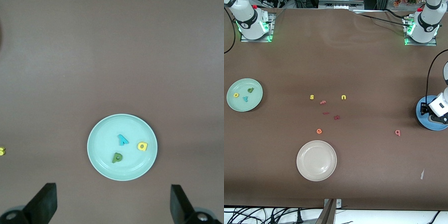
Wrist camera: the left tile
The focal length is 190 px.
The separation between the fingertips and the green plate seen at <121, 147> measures 16 inches.
